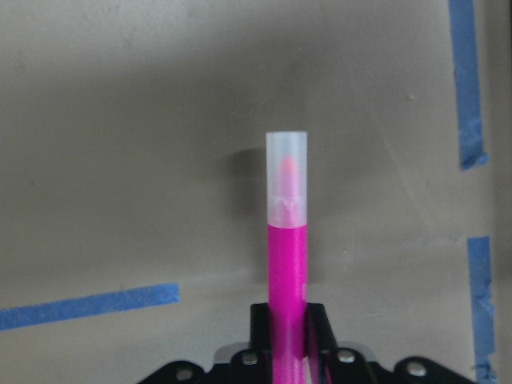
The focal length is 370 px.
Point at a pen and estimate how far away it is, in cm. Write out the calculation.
Position in the image: (286, 152)
Edge pixels: (269, 258), (306, 258)
Size in the image = 306 - 269 = 37 px
True size: about 1.5 cm
Distance from the camera = focal length * true size / size in the image = 370 * 1.5 / 37 = 15.0 cm
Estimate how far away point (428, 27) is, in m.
0.148
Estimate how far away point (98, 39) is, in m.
0.150
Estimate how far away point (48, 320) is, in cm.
17.3
